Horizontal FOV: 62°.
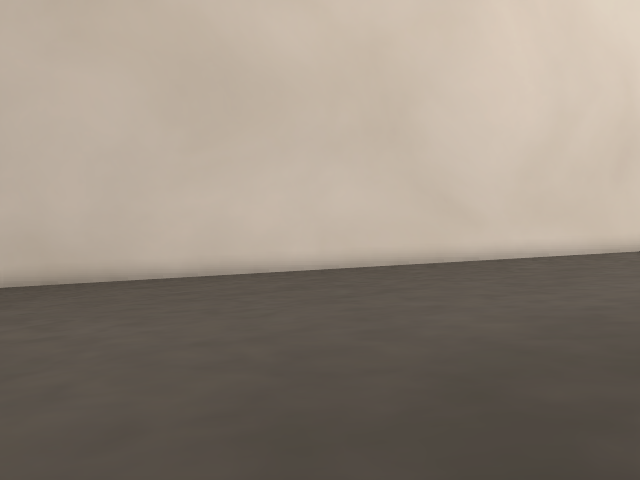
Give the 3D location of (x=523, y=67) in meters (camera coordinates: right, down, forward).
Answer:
(0.446, -0.378, 1.176)

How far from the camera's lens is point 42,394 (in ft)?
0.750

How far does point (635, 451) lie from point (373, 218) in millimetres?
993

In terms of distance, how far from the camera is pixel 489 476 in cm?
13.1

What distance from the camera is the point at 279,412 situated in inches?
7.41

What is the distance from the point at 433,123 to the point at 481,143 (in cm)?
11.5

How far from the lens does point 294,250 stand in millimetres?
1107

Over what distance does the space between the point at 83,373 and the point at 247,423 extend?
0.414ft

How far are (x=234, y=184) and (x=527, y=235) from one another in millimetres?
641

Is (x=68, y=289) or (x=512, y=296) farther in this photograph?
(x=68, y=289)

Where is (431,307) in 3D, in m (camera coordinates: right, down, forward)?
(0.092, 0.056, 0.442)

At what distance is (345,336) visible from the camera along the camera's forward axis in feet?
1.081

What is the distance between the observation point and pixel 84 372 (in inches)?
10.49

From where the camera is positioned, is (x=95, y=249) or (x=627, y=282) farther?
(x=95, y=249)

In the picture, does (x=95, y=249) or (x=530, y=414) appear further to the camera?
(x=95, y=249)

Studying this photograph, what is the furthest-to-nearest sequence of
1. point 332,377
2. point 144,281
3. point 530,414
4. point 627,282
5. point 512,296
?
point 144,281, point 627,282, point 512,296, point 332,377, point 530,414

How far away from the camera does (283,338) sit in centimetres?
33.3

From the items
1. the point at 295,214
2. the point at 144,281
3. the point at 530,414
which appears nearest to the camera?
the point at 530,414

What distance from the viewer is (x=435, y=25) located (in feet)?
3.774

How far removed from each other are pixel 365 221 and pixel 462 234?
0.214 metres

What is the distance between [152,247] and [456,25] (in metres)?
0.793

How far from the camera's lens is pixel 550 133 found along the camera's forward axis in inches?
46.57

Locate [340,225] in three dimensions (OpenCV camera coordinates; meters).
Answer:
(0.043, -0.030, 1.120)
